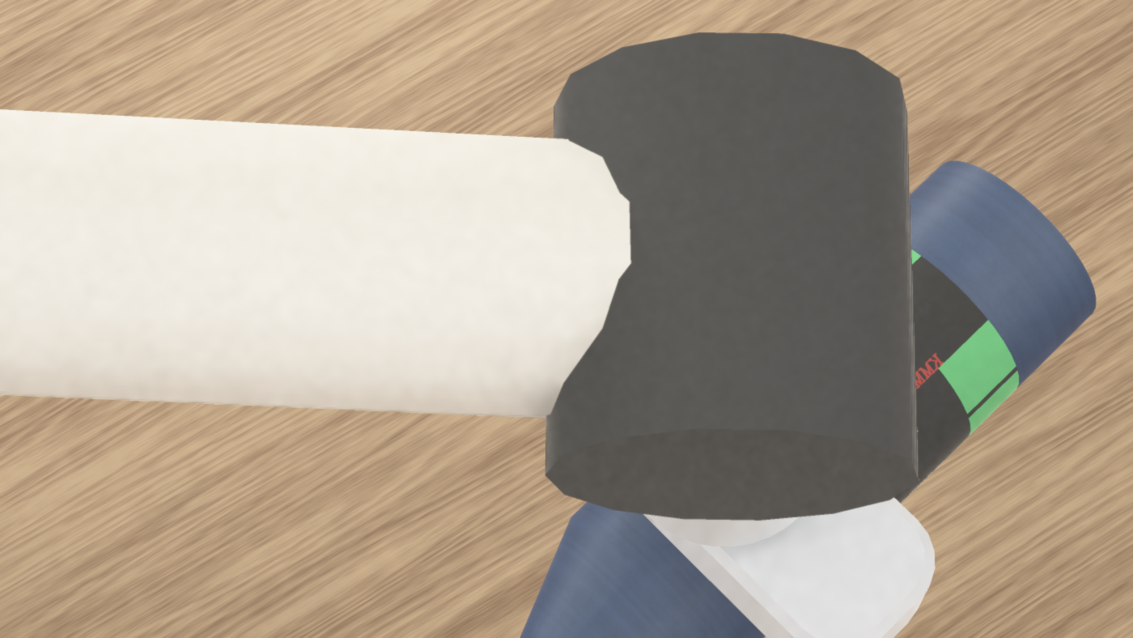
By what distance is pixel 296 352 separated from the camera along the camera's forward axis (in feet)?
1.61

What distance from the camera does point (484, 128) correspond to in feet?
3.86

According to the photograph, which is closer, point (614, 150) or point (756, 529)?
point (614, 150)

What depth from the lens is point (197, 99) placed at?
3.875ft

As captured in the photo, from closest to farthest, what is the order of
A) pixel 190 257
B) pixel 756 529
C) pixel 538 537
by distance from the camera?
pixel 190 257 → pixel 756 529 → pixel 538 537

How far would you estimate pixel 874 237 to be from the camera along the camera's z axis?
498mm

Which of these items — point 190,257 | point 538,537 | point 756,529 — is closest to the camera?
point 190,257

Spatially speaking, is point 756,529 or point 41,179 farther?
point 756,529

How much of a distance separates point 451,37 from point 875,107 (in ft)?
2.31

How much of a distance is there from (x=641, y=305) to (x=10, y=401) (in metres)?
0.71

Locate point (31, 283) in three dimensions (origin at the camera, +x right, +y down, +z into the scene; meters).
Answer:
(-0.117, -0.008, 0.482)

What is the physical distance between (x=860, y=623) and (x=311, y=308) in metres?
0.23

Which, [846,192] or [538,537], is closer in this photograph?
[846,192]

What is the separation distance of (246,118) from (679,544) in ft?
1.84

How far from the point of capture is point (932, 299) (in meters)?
0.75

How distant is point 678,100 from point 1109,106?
0.73 m

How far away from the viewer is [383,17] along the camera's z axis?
1.20 metres

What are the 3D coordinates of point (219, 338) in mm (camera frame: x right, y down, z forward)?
(-77, 4, 489)

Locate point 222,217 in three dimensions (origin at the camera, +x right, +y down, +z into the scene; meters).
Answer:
(-0.076, -0.022, 0.486)

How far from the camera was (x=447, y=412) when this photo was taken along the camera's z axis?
51.8cm

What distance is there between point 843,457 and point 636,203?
7.3 centimetres

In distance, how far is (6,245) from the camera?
1.576 feet

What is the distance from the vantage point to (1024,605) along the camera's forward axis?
43.05 inches
